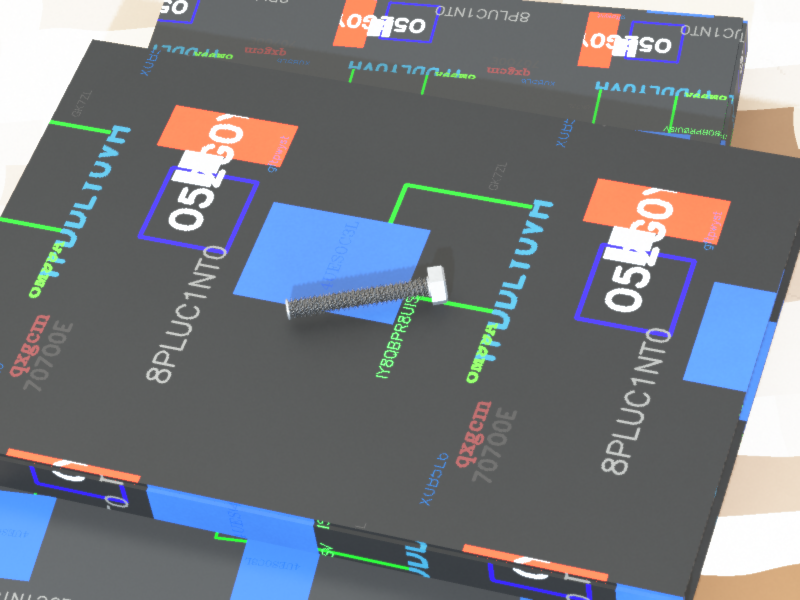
> How far does pixel (269, 318) lie from the point of view of this shot?
66.5 cm.
> Find the distance between the bolt located at (373, 295) and the camera.
66.0 cm.
> depth from camera for pixel (443, 507)
62.8 cm.
> What distance separates pixel (431, 548) from the camera?
62.3 cm.
> Tell me if pixel (244, 227) is beyond 30 cm from the camera.
Yes.
> Distance of pixel (309, 209) from the lens?
68.5 cm.
> please estimate depth for pixel (74, 368)
66.2 cm.
> Work out how far pixel (379, 18) is from the camera's viewpoint.
73.8 cm.
